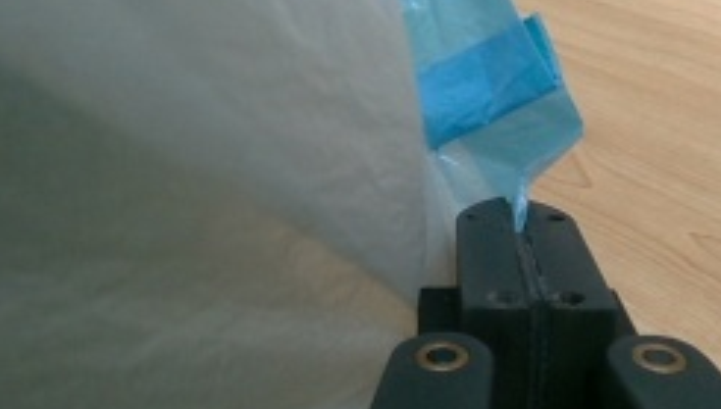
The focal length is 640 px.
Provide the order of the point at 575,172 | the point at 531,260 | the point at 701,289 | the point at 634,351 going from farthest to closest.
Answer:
the point at 575,172 → the point at 701,289 → the point at 531,260 → the point at 634,351

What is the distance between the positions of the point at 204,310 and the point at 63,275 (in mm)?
39

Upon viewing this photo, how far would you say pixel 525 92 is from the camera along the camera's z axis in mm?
153

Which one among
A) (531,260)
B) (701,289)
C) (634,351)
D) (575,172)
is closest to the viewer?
(634,351)

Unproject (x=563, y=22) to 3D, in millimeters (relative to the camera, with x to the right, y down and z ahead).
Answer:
(85, -77, 261)

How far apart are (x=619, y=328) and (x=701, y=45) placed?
0.207 metres

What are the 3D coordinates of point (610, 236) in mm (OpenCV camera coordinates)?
(82, 11, 200)

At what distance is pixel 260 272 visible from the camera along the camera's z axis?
189mm

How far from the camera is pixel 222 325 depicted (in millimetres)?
188

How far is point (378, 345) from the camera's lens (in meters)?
0.186

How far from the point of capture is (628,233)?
19.9cm

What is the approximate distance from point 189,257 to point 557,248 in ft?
0.408

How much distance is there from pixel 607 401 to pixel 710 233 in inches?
5.98

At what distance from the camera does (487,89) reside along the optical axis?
0.158 meters

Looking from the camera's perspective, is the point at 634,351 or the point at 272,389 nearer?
the point at 634,351

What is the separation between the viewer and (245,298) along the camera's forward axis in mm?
189

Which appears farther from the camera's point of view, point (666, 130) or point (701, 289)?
point (666, 130)

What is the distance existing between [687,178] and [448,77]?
0.331 ft

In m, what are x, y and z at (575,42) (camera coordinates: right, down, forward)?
(0.088, -0.066, 0.252)

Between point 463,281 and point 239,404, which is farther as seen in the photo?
point 239,404

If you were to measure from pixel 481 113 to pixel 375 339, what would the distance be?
7.3 cm

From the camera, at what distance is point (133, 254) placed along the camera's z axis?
190 mm

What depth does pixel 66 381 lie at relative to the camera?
188 mm
